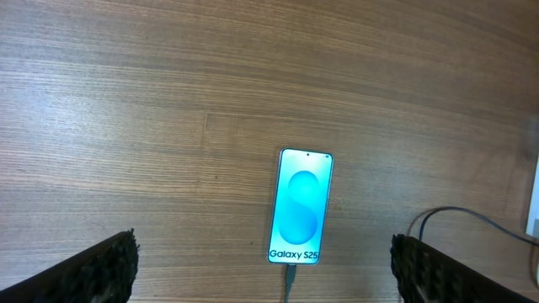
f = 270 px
The Euclidean distance from the gripper fingertips to the phone at pixel column 306, row 165 is twenty-five centimetres.
